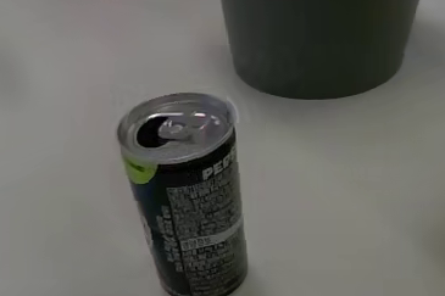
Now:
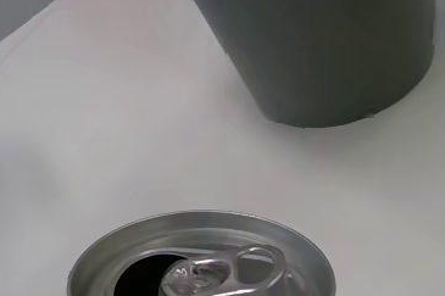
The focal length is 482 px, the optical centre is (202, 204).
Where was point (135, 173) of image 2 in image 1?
[101, 92]
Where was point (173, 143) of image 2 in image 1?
[146, 78]
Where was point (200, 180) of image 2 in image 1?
hidden
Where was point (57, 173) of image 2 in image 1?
[24, 75]
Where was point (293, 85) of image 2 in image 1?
[274, 43]
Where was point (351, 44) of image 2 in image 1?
[336, 16]
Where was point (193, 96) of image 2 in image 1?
[177, 49]
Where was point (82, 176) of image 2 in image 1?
[48, 82]
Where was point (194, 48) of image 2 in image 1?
[191, 14]
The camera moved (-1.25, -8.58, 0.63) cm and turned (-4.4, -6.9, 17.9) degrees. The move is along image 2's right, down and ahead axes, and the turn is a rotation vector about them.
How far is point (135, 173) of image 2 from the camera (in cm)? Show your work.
In image 1: (101, 92)
Lens distortion: small
Without the rotation = (101, 92) rotated by (4.4, 6.9, -17.9) degrees = (123, 83)
Shift in y = 83 − 173 = -90 px
Pixels from centre = 83 − 204 = -121 px
Depth = (focal length × move down − pixels from centre × move ahead) ÷ shift = (482 × (-8.58) − (-121) × 0.63) ÷ (-90) = (-4135.56 − (-76.23)) ÷ (-90) = -4059.33 ÷ (-90) = 45.1 cm
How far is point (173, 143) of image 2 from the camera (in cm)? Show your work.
In image 1: (146, 78)
Lens distortion: small
Without the rotation = (146, 78) rotated by (4.4, 6.9, -17.9) degrees = (161, 55)
Shift in y = 55 − 143 = -88 px
Pixels from centre = 55 − 204 = -149 px
Depth = (focal length × move down − pixels from centre × move ahead) ÷ shift = (482 × (-8.58) − (-149) × 0.63) ÷ (-88) = (-4135.56 − (-93.87)) ÷ (-88) = -4041.69 ÷ (-88) = 45.9 cm
